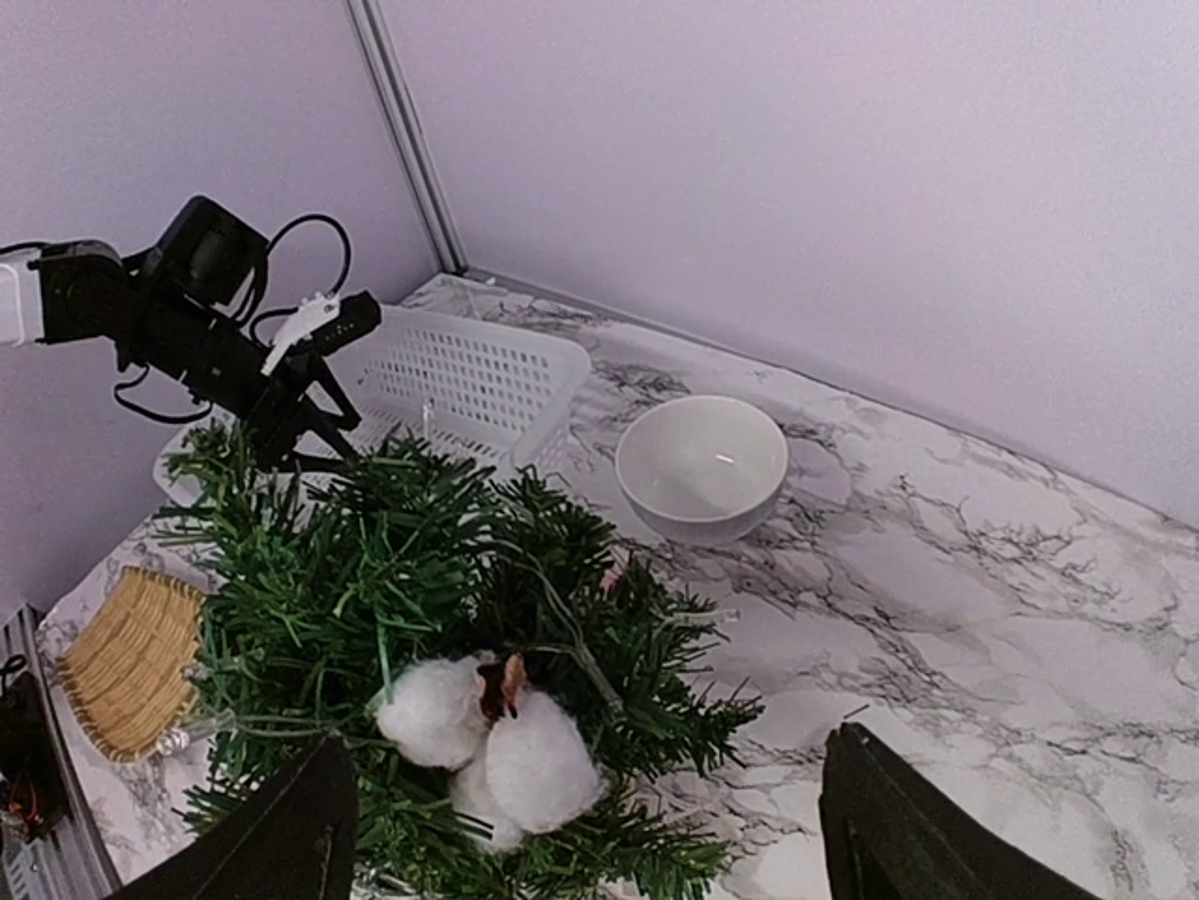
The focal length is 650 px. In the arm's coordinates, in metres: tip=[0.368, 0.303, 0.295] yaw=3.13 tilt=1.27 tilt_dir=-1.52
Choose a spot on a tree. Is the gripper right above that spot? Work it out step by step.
Tree: at (358, 565)
Going straight down, the gripper lands at: (662, 877)
Offset right in the image: about -0.060 m
Offset up in the image: about 0.057 m
Image right, in the arm's axes = (cos(yaw), sin(yaw)) = (cos(3.13), sin(3.13)) = (-1.000, 0.012)
Image up, in the arm's axes = (-sin(yaw), cos(yaw)) = (-0.012, -1.000)
Move = offset right * image right + offset up * image up = -0.060 * (-1.000, 0.012) + 0.057 * (-0.012, -1.000) = (0.059, -0.058) m
Goal = tip + move = (0.368, 0.303) + (0.059, -0.058) = (0.427, 0.245) m
Length of the move = sqrt(0.059^2 + (-0.058)^2) = 0.083 m
Lined up (within 0.02 m)? 0.083 >= 0.02, so no
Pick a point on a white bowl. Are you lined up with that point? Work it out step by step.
White bowl: at (703, 467)
Going straight down, the gripper lands at: (662, 877)
Offset right in the image: about 0.044 m
Offset up in the image: about 0.301 m
Image right, in the arm's axes = (cos(yaw), sin(yaw)) = (cos(3.13), sin(3.13)) = (-1.000, 0.012)
Image up, in the arm's axes = (-sin(yaw), cos(yaw)) = (-0.012, -1.000)
Move = offset right * image right + offset up * image up = 0.044 * (-1.000, 0.012) + 0.301 * (-0.012, -1.000) = (-0.048, -0.300) m
Goal = tip + move = (0.368, 0.303) + (-0.048, -0.300) = (0.320, 0.003) m
Length of the move = sqrt((-0.048)^2 + (-0.300)^2) = 0.304 m
Lined up (within 0.02 m)? 0.304 >= 0.02, so no
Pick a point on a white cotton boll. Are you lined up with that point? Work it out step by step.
White cotton boll: at (497, 739)
Going straight down, the gripper lands at: (662, 877)
Offset right in the image: about -0.028 m
Offset up in the image: about 0.021 m
Image right, in the arm's axes = (cos(yaw), sin(yaw)) = (cos(3.13), sin(3.13)) = (-1.000, 0.012)
Image up, in the arm's axes = (-sin(yaw), cos(yaw)) = (-0.012, -1.000)
Move = offset right * image right + offset up * image up = -0.028 * (-1.000, 0.012) + 0.021 * (-0.012, -1.000) = (0.028, -0.021) m
Goal = tip + move = (0.368, 0.303) + (0.028, -0.021) = (0.396, 0.282) m
Length of the move = sqrt(0.028^2 + (-0.021)^2) = 0.035 m
Lined up (within 0.02 m)? 0.035 >= 0.02, so no
